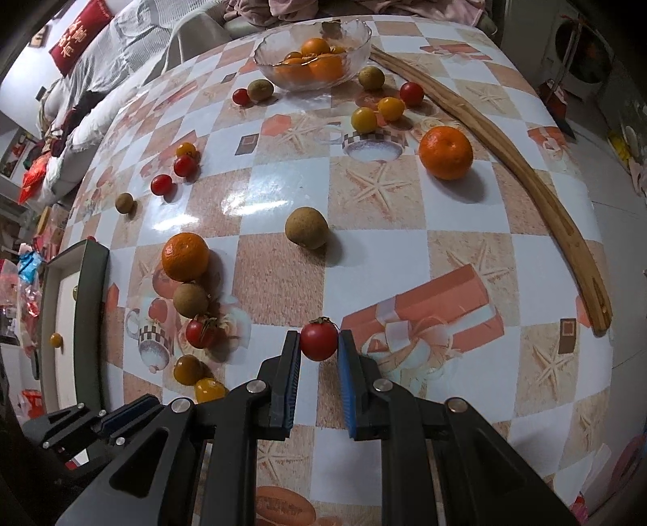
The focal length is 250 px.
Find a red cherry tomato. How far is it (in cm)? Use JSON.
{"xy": [318, 338], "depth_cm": 11.5}
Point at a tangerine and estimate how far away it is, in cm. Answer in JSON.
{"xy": [446, 152], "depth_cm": 12.8}
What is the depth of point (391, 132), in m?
0.171
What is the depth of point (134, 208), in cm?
22.3
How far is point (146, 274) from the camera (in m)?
0.193
